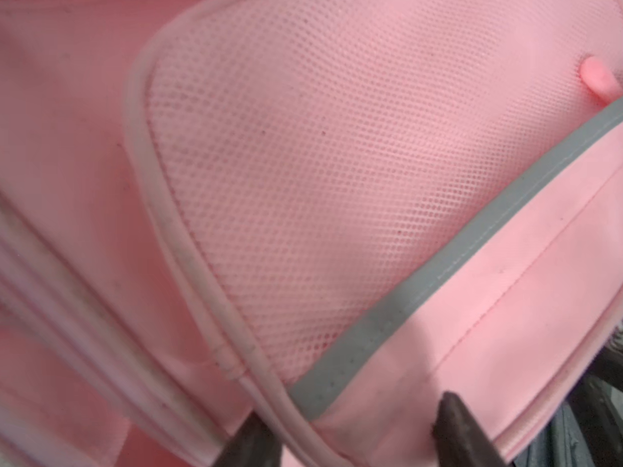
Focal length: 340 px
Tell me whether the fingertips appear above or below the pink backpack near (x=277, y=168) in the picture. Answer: below
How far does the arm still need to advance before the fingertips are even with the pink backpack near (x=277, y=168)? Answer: around 17 millimeters
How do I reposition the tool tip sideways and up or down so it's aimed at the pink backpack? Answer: left: 21 millimeters / up: 61 millimeters
